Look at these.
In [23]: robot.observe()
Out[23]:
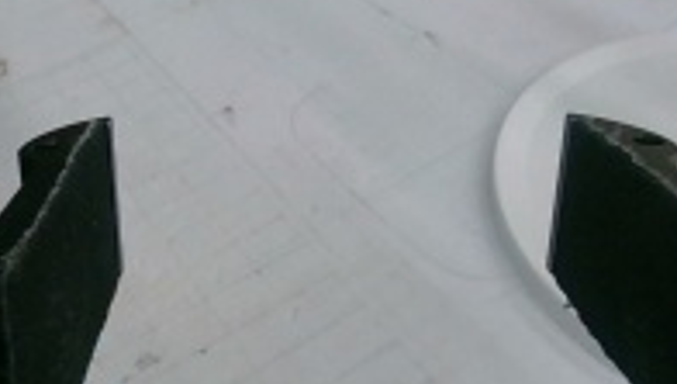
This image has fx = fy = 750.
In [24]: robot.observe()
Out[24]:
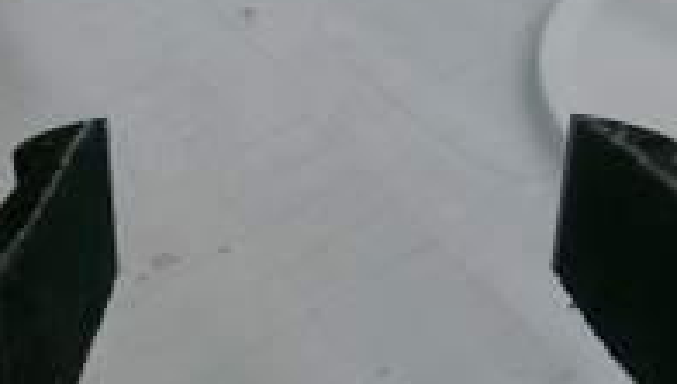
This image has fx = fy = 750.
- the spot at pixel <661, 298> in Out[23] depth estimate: 9 cm
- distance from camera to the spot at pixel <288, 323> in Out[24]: 24 cm
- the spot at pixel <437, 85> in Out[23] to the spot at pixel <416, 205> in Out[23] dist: 8 cm
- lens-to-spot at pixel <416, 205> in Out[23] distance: 32 cm
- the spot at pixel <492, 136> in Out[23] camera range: 35 cm
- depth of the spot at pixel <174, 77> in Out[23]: 40 cm
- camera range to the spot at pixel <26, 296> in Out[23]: 7 cm
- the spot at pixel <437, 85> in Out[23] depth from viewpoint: 38 cm
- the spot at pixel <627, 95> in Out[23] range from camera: 35 cm
